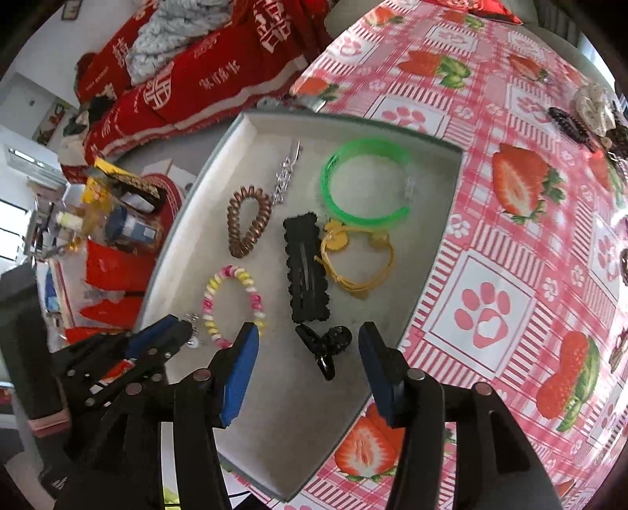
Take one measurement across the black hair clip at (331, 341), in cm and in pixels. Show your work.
Physical span ~ 2.8 cm
Edge pixels: (313, 353), (350, 330)
Span in the image = sqrt((350 - 313)**2 + (353 - 330)**2) = 44 px
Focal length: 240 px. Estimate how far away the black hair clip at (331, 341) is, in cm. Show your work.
Depth = focal length * physical span / span in the image = 240 * 2.8 / 44 = 15.3 cm
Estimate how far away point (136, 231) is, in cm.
47.9
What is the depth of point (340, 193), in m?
0.180
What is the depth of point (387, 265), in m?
0.156
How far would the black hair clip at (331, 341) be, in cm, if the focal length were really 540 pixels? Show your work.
Depth = focal length * physical span / span in the image = 540 * 2.8 / 44 = 34.4 cm
